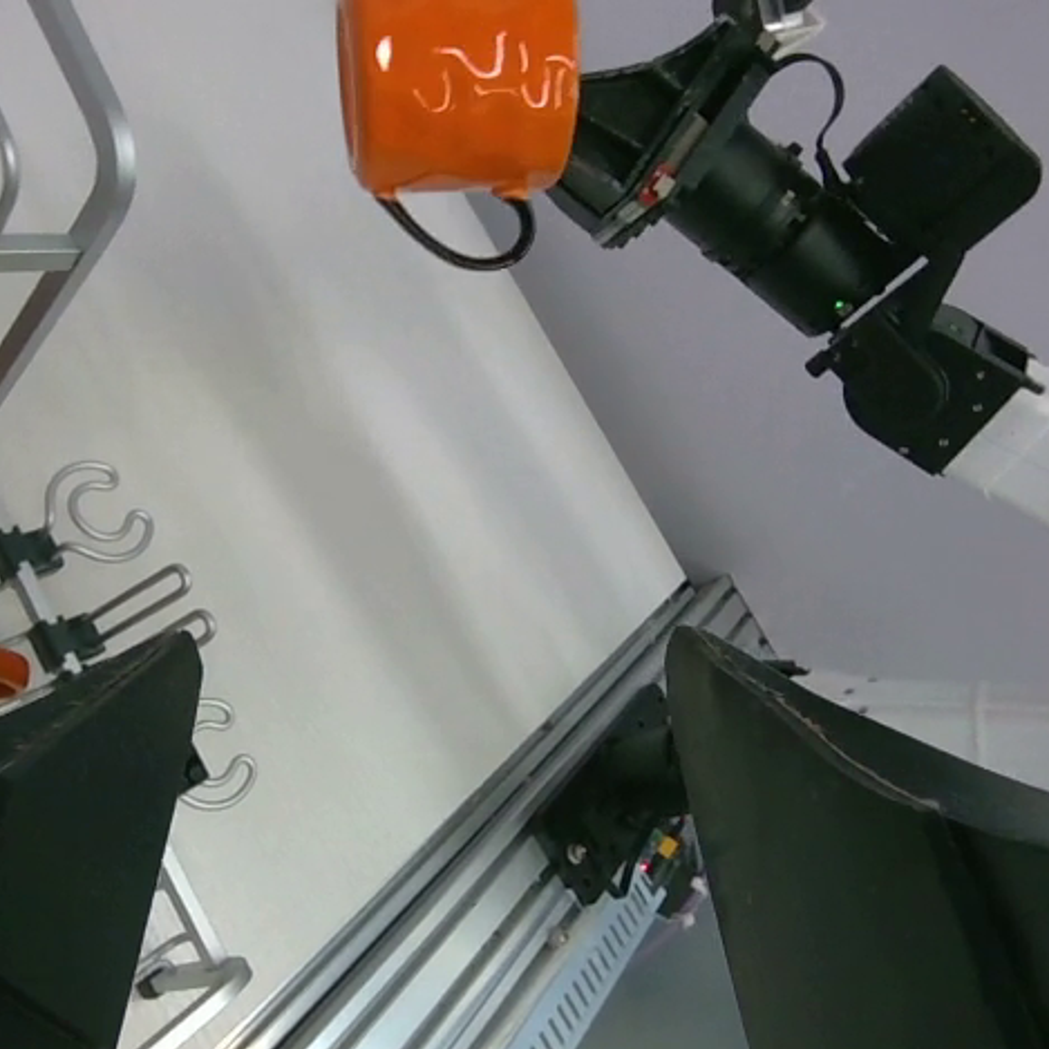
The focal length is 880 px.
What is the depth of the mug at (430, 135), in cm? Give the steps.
Physical span ≈ 8.8 cm
Edge pixels: (345, 135), (571, 135)
Span in the image = 571 − 345 = 226 px
Depth = focal length × physical span ÷ span in the image = 880 × 8.8 ÷ 226 = 34.3 cm
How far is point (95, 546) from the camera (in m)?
0.450
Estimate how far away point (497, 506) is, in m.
0.681
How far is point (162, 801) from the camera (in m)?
0.130
